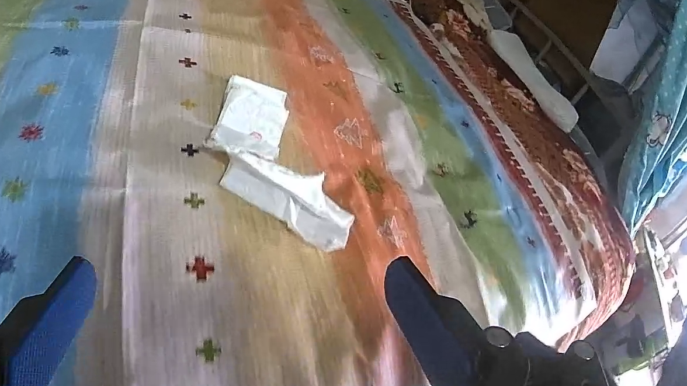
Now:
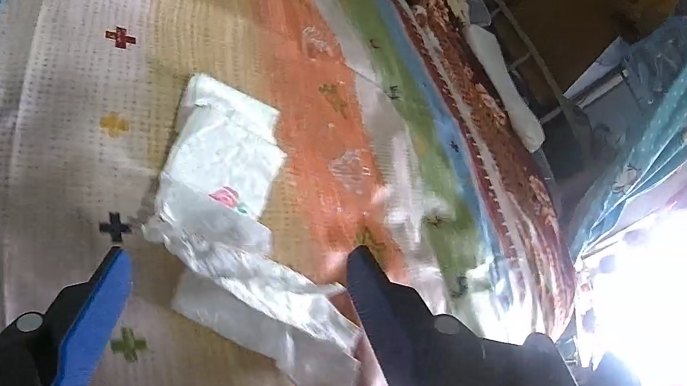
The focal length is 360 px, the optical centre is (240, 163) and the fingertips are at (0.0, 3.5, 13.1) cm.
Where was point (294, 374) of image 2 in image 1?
[300, 230]
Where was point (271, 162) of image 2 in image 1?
[281, 117]
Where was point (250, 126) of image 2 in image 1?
[266, 98]
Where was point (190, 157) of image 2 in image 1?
[231, 115]
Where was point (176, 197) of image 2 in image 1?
[222, 131]
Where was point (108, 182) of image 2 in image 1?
[186, 130]
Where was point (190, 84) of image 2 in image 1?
[229, 81]
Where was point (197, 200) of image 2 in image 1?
[235, 132]
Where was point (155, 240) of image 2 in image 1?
[209, 146]
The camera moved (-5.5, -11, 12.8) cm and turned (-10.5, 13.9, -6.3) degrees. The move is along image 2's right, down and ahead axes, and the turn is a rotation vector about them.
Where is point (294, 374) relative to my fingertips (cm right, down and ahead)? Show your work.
Same point in image 1: (300, 230)
Lens distortion: too large to triangulate
Estimated depth ≈ 17.0 cm
Right of the camera ≈ 3.0 cm
Down from the camera ≈ 11.5 cm
From the fingertips = (right, down, depth) − fingertips = (3.0, 11.5, 17.0) − (0.0, 3.5, 13.1) = (3.0, 8.0, 3.9) cm
If I closed now, would that point be between the fingertips? no
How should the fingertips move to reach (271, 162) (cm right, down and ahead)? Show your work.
Same point in image 1: (281, 117)
Lens distortion: small
With the camera's turn undone = (281, 117) rotated by (10.5, -13.9, 6.3) degrees = (202, 47)
Shift in y = 47 − 162 = -115 px
Pixels from centre = 47 − 163 = -116 px
Depth = (focal length × move down − pixels from centre × move ahead) ÷ shift = (360 × (-11) − (-116) × 12.8) ÷ (-115) = (-3960 − (-1484.8)) ÷ (-115) = -2475.2 ÷ (-115) = 21.5 cm
Right of the camera = (x − centre x) × depth ÷ focal length = (271 − 240) × 21.5 ÷ 360 = 1.9 cm
Down from the camera = (y − centre y) × depth ÷ focal length = (162 − 163) × 21.5 ÷ 360 = -0.1 cm
From the fingertips = (right, down, depth) − fingertips = (1.9, -0.1, 21.5) − (0.0, 3.5, 13.1) = (1.9, -3.6, 8.4) cm
If I closed now, would that point be between the fingertips? no
